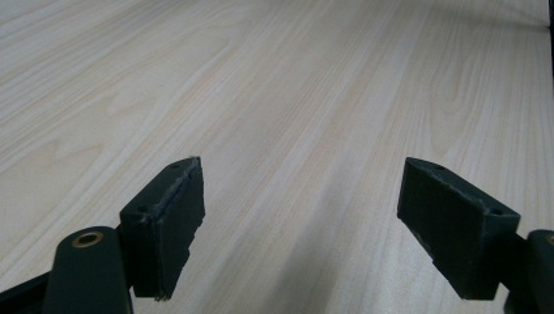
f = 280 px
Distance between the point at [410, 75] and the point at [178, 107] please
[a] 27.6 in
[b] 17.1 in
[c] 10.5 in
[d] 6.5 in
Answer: d
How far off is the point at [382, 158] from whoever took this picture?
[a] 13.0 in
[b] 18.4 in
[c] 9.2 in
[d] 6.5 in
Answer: d
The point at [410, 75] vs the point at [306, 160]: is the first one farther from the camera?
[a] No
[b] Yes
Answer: b
